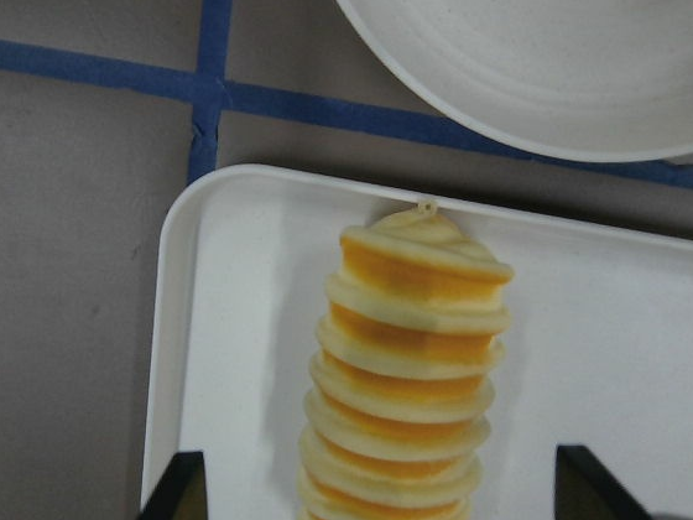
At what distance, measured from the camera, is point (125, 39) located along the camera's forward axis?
195 mm

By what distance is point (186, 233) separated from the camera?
211 millimetres

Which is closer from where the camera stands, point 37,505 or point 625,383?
point 625,383

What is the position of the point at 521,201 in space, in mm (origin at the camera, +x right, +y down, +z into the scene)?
(63, -21, 210)

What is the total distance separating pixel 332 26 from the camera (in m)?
0.193

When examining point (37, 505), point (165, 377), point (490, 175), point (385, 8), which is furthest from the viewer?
point (37, 505)

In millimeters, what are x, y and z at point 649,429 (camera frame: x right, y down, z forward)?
(122, 68, 234)

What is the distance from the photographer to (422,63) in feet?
0.584

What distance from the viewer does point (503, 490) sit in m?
0.246

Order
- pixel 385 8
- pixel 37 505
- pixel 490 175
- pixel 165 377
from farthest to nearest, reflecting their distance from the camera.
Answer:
pixel 37 505 → pixel 165 377 → pixel 490 175 → pixel 385 8

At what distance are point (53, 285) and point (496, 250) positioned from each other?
0.172 m

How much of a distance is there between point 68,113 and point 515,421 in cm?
20.8

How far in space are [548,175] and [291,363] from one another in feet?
0.396

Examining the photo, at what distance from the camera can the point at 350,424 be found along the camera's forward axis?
0.193m

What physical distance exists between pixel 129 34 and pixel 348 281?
0.371ft

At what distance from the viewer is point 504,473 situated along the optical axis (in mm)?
243

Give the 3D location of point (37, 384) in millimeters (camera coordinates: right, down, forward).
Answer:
(-130, 52, 239)

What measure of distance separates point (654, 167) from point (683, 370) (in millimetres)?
82

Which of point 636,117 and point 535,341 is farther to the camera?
point 535,341

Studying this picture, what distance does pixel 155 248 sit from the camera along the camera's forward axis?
0.219 metres

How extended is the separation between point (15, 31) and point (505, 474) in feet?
0.829

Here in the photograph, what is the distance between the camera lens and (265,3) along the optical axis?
191 mm

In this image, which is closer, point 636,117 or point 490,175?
point 636,117
